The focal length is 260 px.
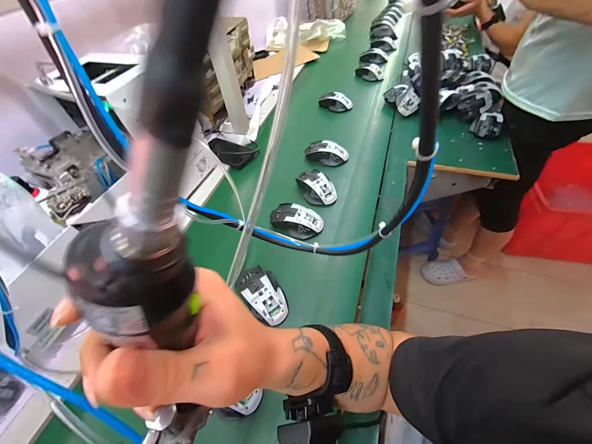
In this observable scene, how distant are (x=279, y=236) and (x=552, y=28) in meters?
0.724

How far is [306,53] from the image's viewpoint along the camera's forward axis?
46.17 inches

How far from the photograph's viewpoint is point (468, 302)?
1.236 m

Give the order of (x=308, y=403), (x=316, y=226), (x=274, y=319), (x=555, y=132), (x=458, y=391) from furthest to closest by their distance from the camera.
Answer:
(x=555, y=132) → (x=316, y=226) → (x=274, y=319) → (x=308, y=403) → (x=458, y=391)

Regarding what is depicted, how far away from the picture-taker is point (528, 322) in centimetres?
128.7

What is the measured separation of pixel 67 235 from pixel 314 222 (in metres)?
0.428

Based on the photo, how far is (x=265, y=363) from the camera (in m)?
0.170

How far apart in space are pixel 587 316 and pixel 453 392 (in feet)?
6.022

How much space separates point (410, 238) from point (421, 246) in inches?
2.67

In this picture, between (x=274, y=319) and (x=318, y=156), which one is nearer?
(x=274, y=319)

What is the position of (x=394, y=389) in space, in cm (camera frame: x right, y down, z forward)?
(10.4, 17.5, 27.4)

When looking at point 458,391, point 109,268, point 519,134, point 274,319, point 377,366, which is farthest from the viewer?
point 519,134

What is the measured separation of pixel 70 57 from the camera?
0.150 metres

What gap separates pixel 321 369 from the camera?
0.731 ft

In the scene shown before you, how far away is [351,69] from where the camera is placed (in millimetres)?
1109

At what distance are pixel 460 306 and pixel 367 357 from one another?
1.209 metres

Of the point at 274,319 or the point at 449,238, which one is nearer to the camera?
the point at 274,319

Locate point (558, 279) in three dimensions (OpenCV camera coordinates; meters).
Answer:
(1.380, 0.298, 1.367)

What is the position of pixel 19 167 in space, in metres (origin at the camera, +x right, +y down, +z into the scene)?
(-0.508, -0.100, 0.485)

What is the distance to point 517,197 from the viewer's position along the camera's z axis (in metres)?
0.869

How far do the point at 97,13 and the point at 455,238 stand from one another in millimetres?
1545

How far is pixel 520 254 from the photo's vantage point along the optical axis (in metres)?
1.298

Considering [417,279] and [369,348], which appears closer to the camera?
[369,348]
